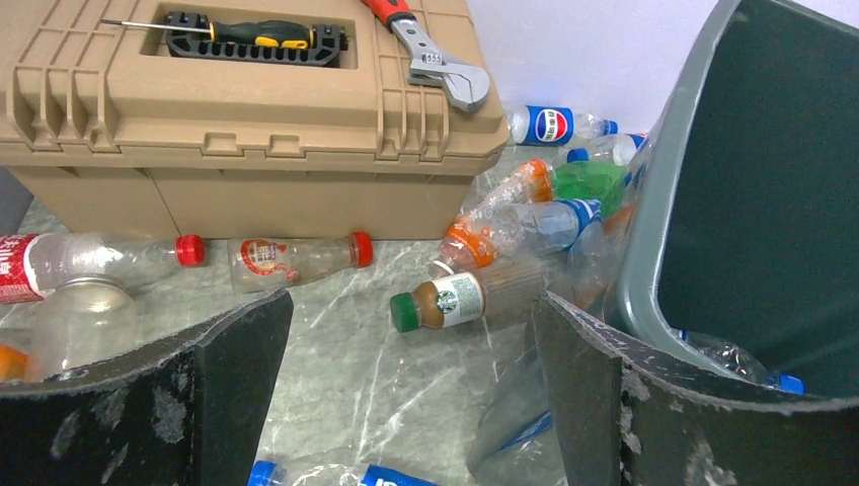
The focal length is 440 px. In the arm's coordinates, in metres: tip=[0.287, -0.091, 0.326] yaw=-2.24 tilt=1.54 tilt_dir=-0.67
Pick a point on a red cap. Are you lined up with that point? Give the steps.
Red cap: at (363, 250)
Going straight down, the gripper lands at: (355, 464)
Error right in the image ≈ -0.016 m
Error up in the image ≈ 0.215 m
Image right, in the arm's axes = (cos(yaw), sin(yaw)) = (cos(-2.24), sin(-2.24)) = (-0.620, -0.784)
Image up, in the arm's axes = (-sin(yaw), cos(yaw)) = (0.784, -0.620)
Move = error right * image right + error up * image up = -0.016 * (-0.620, -0.784) + 0.215 * (0.784, -0.620) = (0.178, -0.121) m
Goal = tip + move = (0.287, -0.091) + (0.178, -0.121) = (0.465, -0.212) m
Distance to move = sqrt(0.178^2 + (-0.121)^2) = 0.215 m
Lined up (within 0.02 m)? 0.215 >= 0.02, so no
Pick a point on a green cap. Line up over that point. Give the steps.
Green cap: at (405, 313)
Going straight down, the gripper lands at: (355, 464)
Error right in the image ≈ 0.035 m
Error up in the image ≈ 0.139 m
Image right, in the arm's axes = (cos(yaw), sin(yaw)) = (cos(-2.24), sin(-2.24)) = (-0.620, -0.784)
Image up, in the arm's axes = (-sin(yaw), cos(yaw)) = (0.784, -0.620)
Move = error right * image right + error up * image up = 0.035 * (-0.620, -0.784) + 0.139 * (0.784, -0.620) = (0.087, -0.114) m
Goal = tip + move = (0.287, -0.091) + (0.087, -0.114) = (0.374, -0.205) m
Distance to move = sqrt(0.087^2 + (-0.114)^2) = 0.143 m
Already lined up (within 0.02 m)? 0.143 >= 0.02, so no
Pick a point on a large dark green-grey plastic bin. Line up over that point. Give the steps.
Large dark green-grey plastic bin: at (770, 203)
Going straight down, the gripper lands at: (355, 464)
Error right in the image ≈ 0.315 m
Error up in the image ≈ 0.176 m
Image right, in the arm's axes = (cos(yaw), sin(yaw)) = (cos(-2.24), sin(-2.24)) = (-0.620, -0.784)
Image up, in the arm's axes = (-sin(yaw), cos(yaw)) = (0.784, -0.620)
Move = error right * image right + error up * image up = 0.315 * (-0.620, -0.784) + 0.176 * (0.784, -0.620) = (-0.057, -0.356) m
Goal = tip + move = (0.287, -0.091) + (-0.057, -0.356) = (0.230, -0.447) m
Distance to move = sqrt((-0.057)^2 + (-0.356)^2) = 0.361 m
Already lined up (within 0.02 m)? 0.361 >= 0.02, so no
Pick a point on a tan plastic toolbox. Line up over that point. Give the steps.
Tan plastic toolbox: at (253, 132)
Going straight down, the gripper lands at: (355, 464)
Error right in the image ≈ -0.115 m
Error up in the image ≈ 0.206 m
Image right, in the arm's axes = (cos(yaw), sin(yaw)) = (cos(-2.24), sin(-2.24)) = (-0.620, -0.784)
Image up, in the arm's axes = (-sin(yaw), cos(yaw)) = (0.784, -0.620)
Move = error right * image right + error up * image up = -0.115 * (-0.620, -0.784) + 0.206 * (0.784, -0.620) = (0.233, -0.038) m
Goal = tip + move = (0.287, -0.091) + (0.233, -0.038) = (0.520, -0.129) m
Distance to move = sqrt(0.233^2 + (-0.038)^2) = 0.236 m
Already lined up (within 0.02 m)? 0.236 >= 0.02, so no
